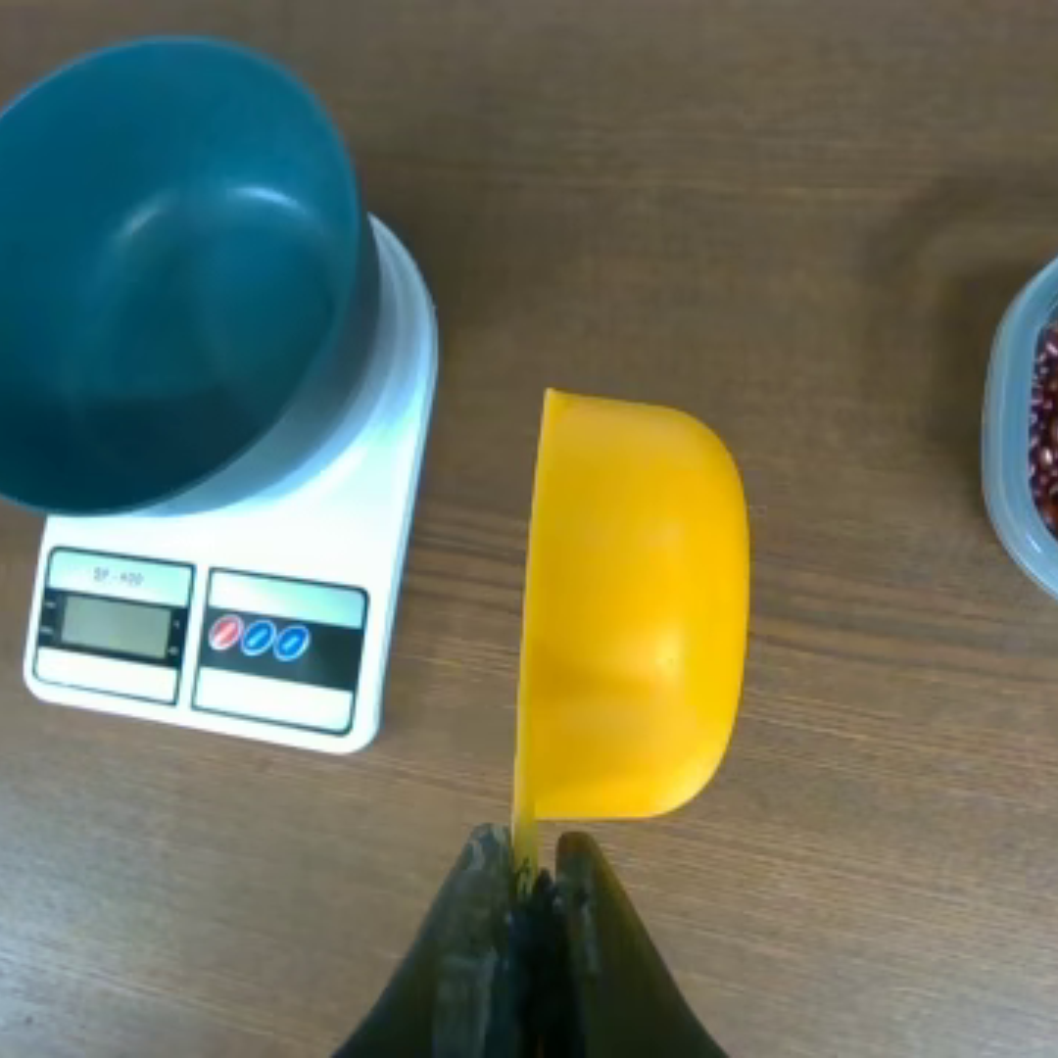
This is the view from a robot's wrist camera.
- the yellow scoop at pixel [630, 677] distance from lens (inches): 4.0
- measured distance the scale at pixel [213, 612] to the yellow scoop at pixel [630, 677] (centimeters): 30.5
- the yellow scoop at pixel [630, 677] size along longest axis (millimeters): 46
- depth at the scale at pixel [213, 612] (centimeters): 37.2
